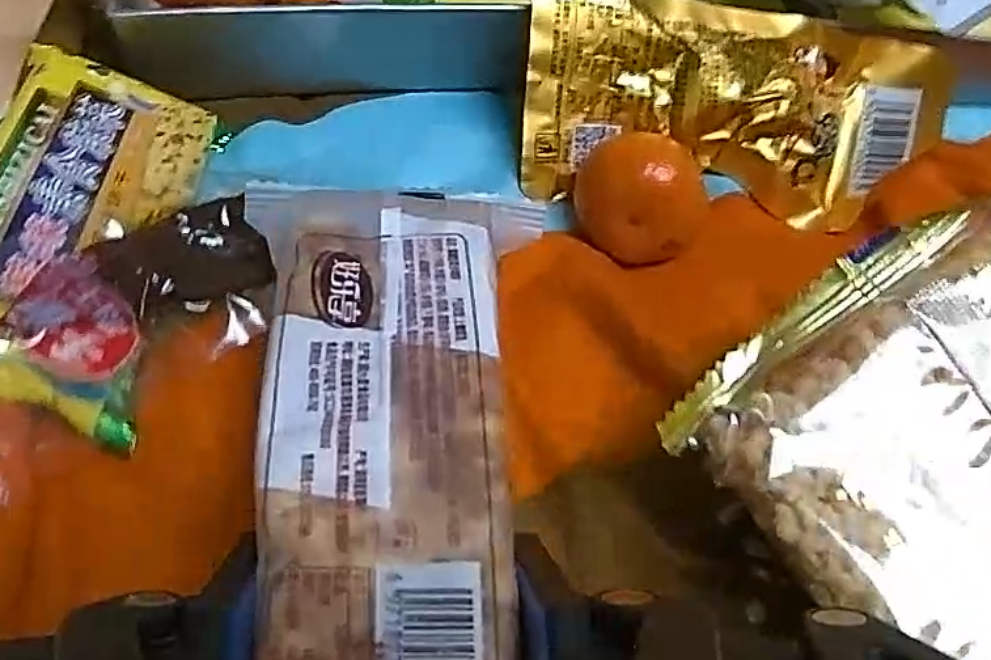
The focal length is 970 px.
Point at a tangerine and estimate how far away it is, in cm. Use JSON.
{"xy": [639, 198], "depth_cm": 23.1}
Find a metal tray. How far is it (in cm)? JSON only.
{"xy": [331, 45], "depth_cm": 25.5}
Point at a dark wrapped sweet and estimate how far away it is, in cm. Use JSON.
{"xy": [187, 261], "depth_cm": 20.4}
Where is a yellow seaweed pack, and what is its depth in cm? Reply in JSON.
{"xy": [83, 202], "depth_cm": 21.4}
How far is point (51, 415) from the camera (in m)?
0.183
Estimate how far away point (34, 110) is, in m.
0.221
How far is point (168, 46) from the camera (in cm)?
25.1
